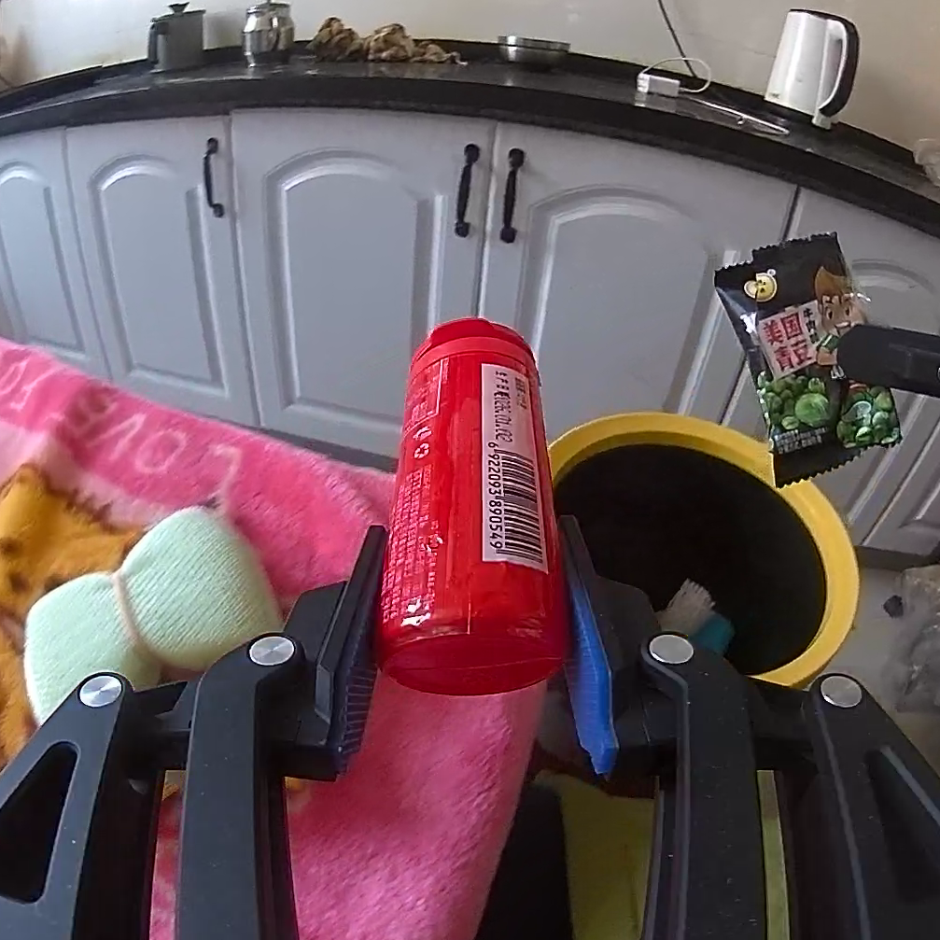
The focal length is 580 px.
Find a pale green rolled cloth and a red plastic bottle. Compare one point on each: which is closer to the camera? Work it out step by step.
Pale green rolled cloth: at (155, 608), depth ~ 20.1 cm
Red plastic bottle: at (473, 504), depth ~ 10.2 cm
Compare the depths: 10.2 < 20.1
Closer to the camera: red plastic bottle
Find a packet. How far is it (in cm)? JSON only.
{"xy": [800, 345], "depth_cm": 16.6}
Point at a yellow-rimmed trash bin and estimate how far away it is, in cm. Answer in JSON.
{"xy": [833, 532], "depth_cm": 39.0}
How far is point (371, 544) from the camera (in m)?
0.108
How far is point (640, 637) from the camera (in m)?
0.083
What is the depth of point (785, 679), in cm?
28.6
